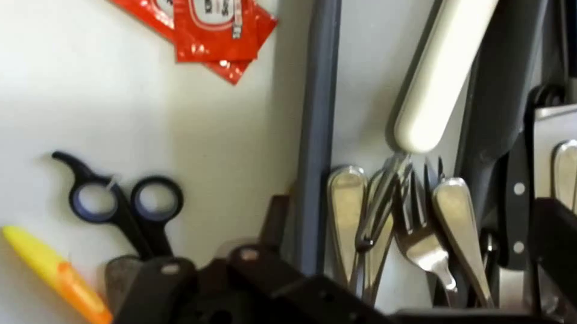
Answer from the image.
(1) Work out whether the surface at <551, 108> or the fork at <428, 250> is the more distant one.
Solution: the fork at <428, 250>
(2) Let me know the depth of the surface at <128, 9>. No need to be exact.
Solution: 0.23 m
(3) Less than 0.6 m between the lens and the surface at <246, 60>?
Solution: yes
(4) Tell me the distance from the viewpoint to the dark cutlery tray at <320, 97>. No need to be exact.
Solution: 0.23 m
